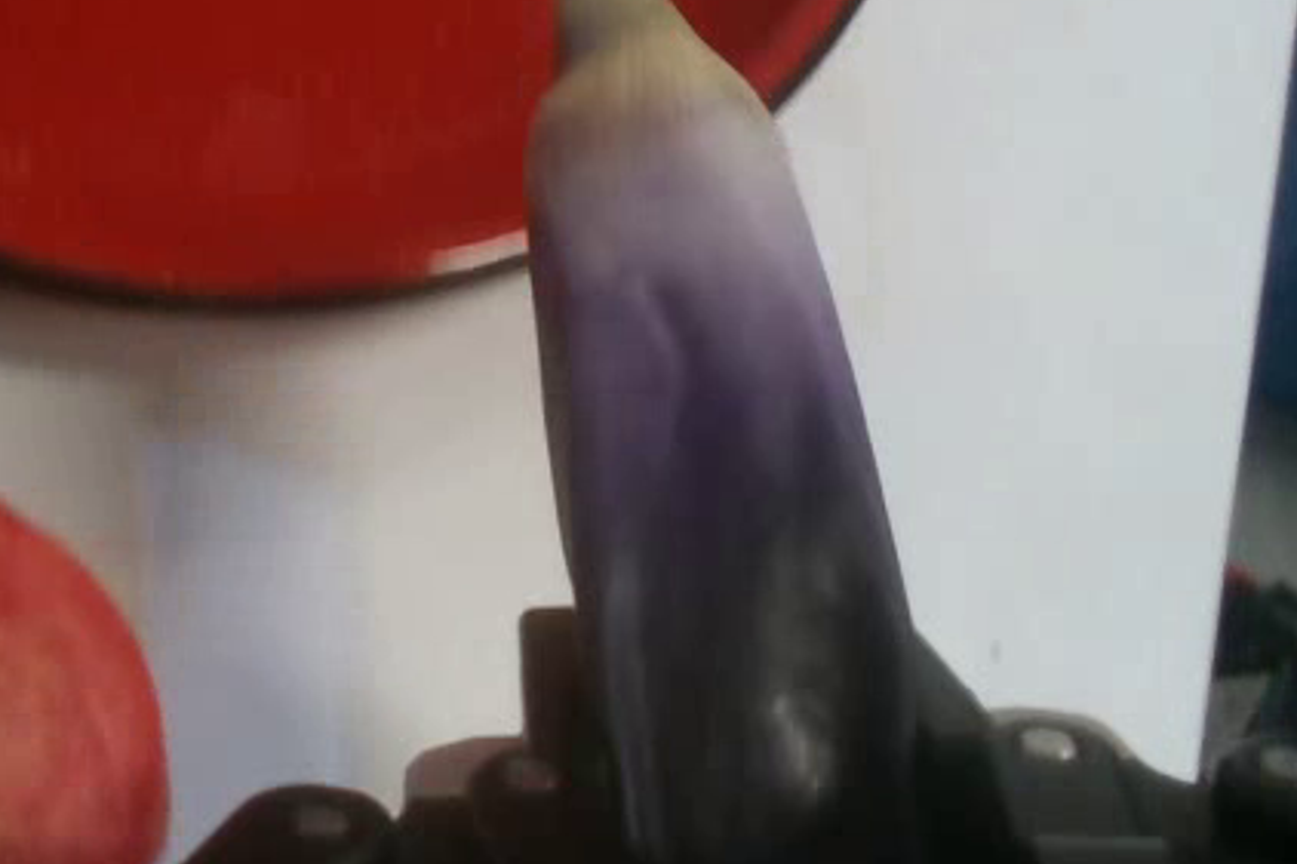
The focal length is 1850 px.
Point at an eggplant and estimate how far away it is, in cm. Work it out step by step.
Location: (729, 548)
Edge pixels: (560, 514), (868, 442)
Apparent span = √((868 − 560)² + (514 − 442)²) = 316 px
Physical span ≈ 2.6 cm
Depth = focal length × physical span ÷ apparent span = 1850 × 2.6 ÷ 316 = 15.2 cm
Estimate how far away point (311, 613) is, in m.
0.287
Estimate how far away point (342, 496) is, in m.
0.293
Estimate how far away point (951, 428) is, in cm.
32.2
